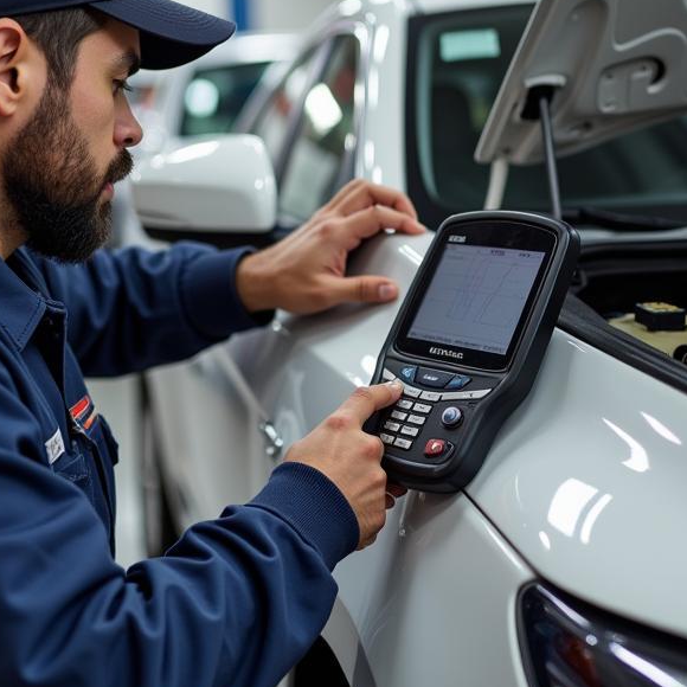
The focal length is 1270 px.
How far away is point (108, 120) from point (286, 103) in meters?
1.57

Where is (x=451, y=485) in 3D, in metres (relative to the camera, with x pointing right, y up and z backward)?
(0.09, -0.12, -1.07)

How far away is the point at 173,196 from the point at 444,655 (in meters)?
1.07

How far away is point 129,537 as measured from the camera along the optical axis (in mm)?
3615

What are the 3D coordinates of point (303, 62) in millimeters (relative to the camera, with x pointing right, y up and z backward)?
(-83, 587, -2631)

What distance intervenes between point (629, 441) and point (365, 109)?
103 centimetres

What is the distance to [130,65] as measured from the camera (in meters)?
1.25

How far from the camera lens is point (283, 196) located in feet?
7.88

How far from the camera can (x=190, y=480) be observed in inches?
91.4

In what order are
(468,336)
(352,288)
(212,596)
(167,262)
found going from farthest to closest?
(167,262) > (352,288) > (468,336) > (212,596)

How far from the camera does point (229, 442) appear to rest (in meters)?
1.87

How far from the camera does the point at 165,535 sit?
3098mm

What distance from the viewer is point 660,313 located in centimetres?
145

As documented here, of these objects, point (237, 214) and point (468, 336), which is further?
point (237, 214)

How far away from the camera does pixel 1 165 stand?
3.79ft

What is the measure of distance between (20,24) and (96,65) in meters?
0.09

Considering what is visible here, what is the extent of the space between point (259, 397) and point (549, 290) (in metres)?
0.61

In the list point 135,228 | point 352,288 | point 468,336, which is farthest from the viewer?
point 135,228

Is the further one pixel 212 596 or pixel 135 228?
pixel 135 228

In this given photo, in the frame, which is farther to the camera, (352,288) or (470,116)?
(470,116)

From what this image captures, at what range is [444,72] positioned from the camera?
2.05 meters

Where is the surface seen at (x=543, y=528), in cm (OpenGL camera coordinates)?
(15, -14, -95)

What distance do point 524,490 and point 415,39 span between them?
122cm
